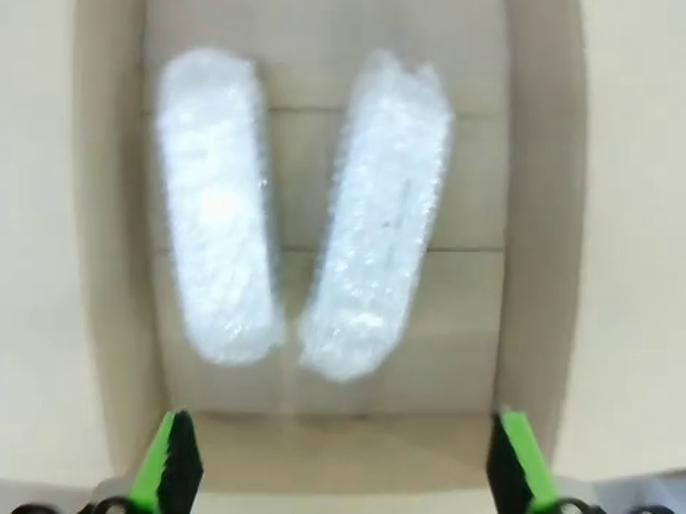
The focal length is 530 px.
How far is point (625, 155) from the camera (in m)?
0.24
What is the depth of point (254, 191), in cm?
27.0
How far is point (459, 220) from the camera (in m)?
0.35
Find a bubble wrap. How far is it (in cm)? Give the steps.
Position in the image: (392, 163)
Edges: (331, 209), (430, 233)
Span in pixels = sqrt((430 - 331)^2 + (233 - 209)^2) = 102 px
Real span ≈ 5.4 cm
Distance = focal length * real span / span in pixels = 530 * 5.4 / 102 = 28.1 cm
